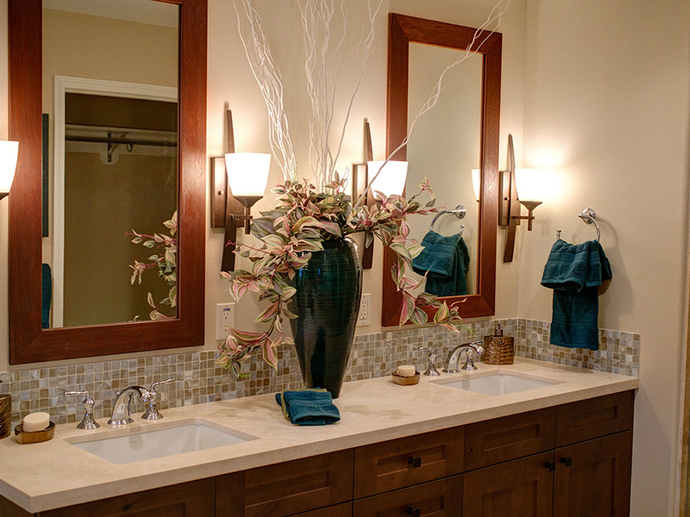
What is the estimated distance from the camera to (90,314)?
2096 millimetres

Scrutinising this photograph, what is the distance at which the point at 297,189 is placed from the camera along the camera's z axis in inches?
87.9

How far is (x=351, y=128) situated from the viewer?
2670 millimetres

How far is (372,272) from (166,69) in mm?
1095

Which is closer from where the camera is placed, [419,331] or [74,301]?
[74,301]

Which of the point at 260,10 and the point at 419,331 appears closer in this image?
the point at 260,10

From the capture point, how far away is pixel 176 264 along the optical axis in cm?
227

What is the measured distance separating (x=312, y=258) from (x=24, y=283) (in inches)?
33.7

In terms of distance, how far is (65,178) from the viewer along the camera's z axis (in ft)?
6.70

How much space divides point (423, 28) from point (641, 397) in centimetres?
173

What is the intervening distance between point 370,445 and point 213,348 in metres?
0.66

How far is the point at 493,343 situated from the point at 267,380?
1098mm

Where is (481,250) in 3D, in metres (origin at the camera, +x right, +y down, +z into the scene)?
(0.60, -0.04, 3.08)

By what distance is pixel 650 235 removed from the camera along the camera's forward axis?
108 inches

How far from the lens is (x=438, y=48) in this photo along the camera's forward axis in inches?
114

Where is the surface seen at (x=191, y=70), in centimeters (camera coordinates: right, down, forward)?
(-50, -61, 226)

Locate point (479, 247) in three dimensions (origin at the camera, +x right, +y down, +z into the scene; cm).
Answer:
(59, -5, 308)

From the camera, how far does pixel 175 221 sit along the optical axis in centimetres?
226

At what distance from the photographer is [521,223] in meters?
3.24

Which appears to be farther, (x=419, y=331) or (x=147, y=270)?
(x=419, y=331)

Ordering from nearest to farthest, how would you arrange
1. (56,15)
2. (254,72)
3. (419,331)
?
(56,15), (254,72), (419,331)

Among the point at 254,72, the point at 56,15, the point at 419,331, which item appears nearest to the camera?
the point at 56,15

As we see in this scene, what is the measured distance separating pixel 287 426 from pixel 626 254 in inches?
63.3
